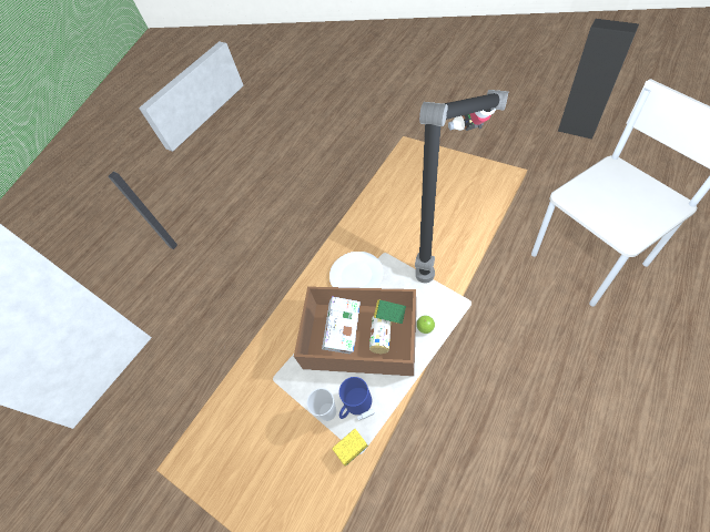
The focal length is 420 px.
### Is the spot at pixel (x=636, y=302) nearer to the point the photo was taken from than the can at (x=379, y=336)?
No

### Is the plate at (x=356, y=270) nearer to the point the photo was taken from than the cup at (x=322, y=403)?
No

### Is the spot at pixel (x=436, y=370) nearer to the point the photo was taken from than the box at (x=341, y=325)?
No

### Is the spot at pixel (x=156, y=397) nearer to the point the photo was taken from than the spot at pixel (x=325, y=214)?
Yes

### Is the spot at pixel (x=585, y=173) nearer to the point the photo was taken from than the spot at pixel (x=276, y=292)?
Yes

